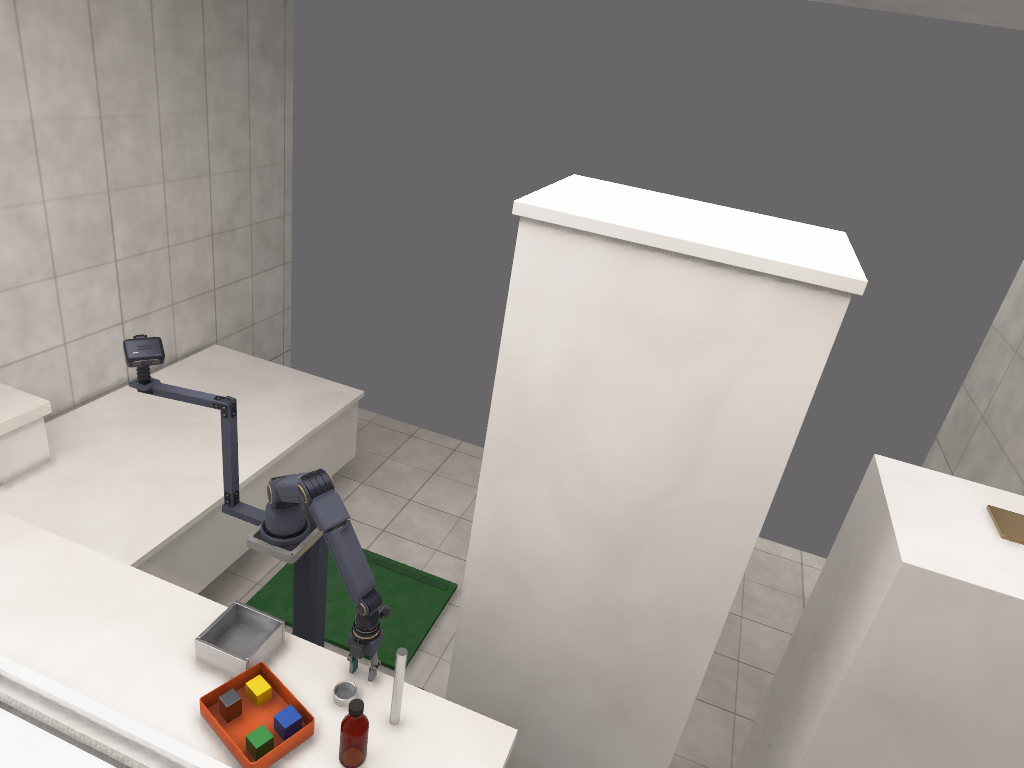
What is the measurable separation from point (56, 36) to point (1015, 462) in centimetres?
384.9

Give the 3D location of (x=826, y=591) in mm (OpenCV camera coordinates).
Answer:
(936, 618, 2060)

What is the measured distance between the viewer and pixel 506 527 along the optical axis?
6.122 ft

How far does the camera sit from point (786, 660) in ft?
7.50

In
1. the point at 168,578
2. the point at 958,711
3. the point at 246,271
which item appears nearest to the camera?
the point at 958,711

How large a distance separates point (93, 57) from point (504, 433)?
231.7 cm

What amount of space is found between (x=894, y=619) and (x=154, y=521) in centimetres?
232.4

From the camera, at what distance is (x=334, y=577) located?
3153 millimetres

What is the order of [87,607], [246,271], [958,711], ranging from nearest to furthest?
[958,711]
[87,607]
[246,271]

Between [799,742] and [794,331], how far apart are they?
3.943 feet

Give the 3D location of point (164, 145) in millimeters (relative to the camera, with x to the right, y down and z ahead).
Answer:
(-1567, -1075, 3119)

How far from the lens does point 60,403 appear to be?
117.37 inches

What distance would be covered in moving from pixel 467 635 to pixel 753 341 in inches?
48.13

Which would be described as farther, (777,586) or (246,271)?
(246,271)

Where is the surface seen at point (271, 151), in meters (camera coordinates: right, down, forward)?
(-1.327, -1.282, 3.817)

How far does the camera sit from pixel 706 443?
158.1 centimetres

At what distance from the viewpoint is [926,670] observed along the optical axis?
5.320 feet

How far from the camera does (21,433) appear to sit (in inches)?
99.41

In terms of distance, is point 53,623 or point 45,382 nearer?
point 53,623

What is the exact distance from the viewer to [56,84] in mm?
2574

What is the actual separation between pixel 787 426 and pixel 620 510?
45.5 centimetres

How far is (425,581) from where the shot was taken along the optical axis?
10.537ft

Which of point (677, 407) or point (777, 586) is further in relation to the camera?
point (777, 586)
